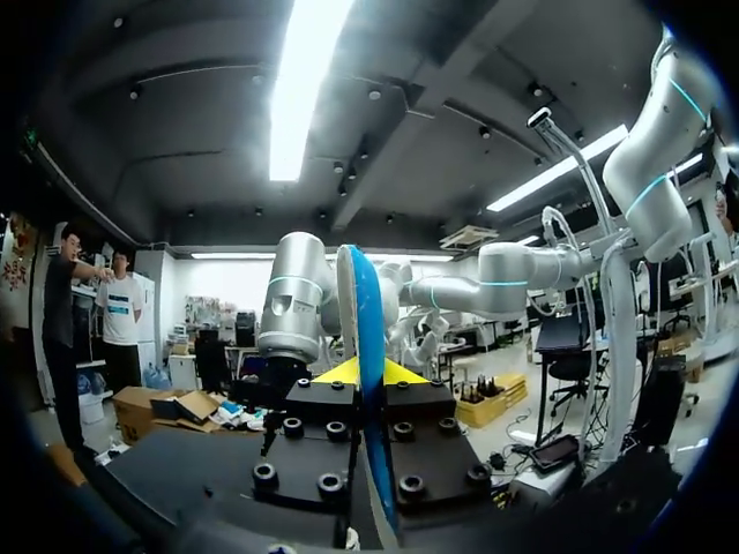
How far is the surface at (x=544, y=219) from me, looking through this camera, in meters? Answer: 0.69 m
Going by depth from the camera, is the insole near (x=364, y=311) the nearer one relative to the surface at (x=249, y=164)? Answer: Yes
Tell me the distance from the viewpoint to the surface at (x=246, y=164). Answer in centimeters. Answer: 296 cm
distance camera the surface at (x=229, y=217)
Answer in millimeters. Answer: 4166 mm
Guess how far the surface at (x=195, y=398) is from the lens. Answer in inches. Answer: 43 in
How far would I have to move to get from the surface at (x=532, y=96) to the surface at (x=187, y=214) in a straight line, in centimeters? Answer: 600 cm
